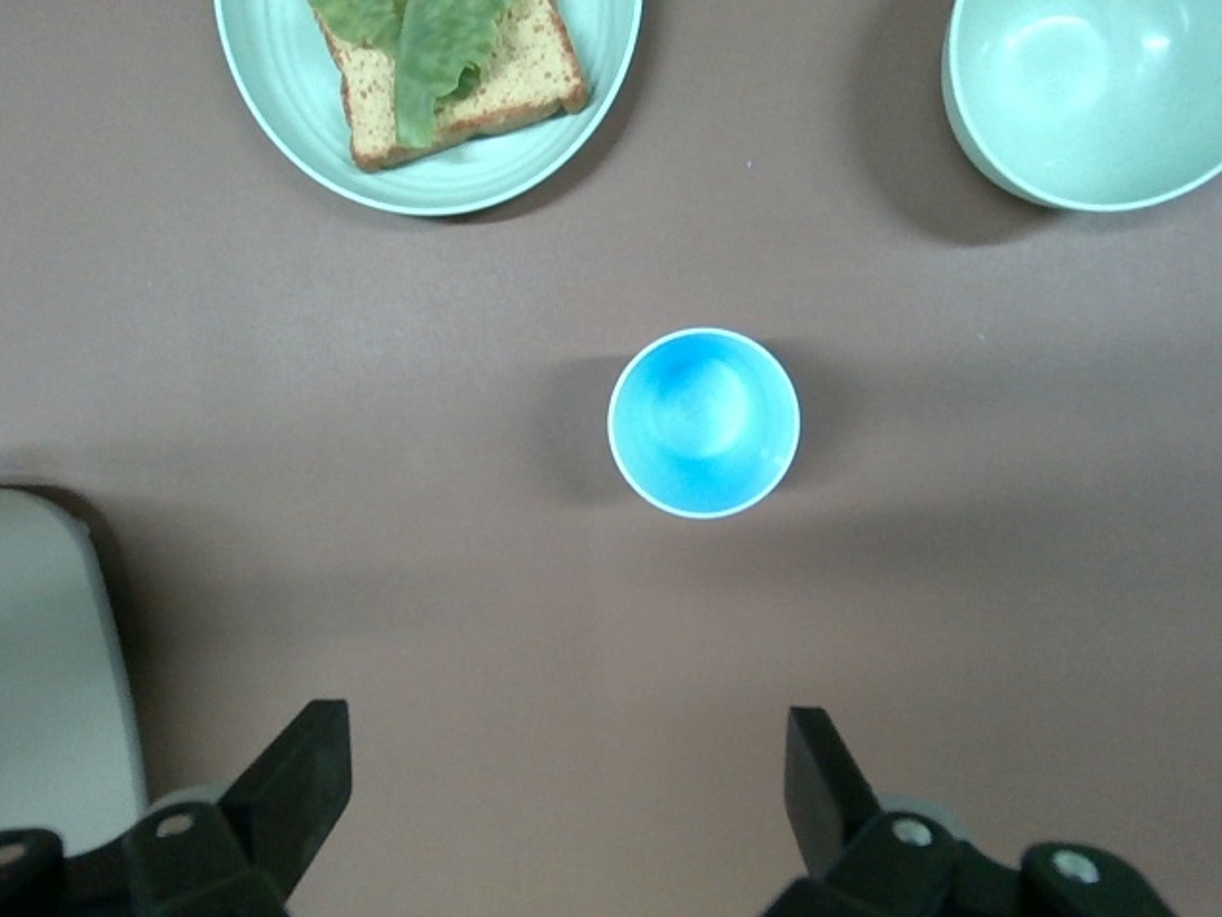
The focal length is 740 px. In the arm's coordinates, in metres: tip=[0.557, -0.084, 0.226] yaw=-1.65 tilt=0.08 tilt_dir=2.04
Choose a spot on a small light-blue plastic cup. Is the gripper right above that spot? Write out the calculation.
Small light-blue plastic cup: at (701, 421)
Where the gripper would land: (628, 526)
Error right in the picture ≈ 0.039 m
Error up in the picture ≈ 0.056 m
Picture right, in the arm's axes = (cos(yaw), sin(yaw)) = (cos(-1.65), sin(-1.65)) = (-0.079, -0.997)
Picture up, in the arm's axes = (-sin(yaw), cos(yaw)) = (0.997, -0.079)
Move = error right × picture right + error up × picture up = 0.039 × (-0.079, -0.997) + 0.056 × (0.997, -0.079) = (0.053, -0.043) m
New position = tip + move = (0.557, -0.084) + (0.053, -0.043) = (0.610, -0.127) m
Distance to move = √(0.053² + (-0.043)²) = 0.068 m
Lined up (within 0.02 m)? 0.068 ≥ 0.02, so no
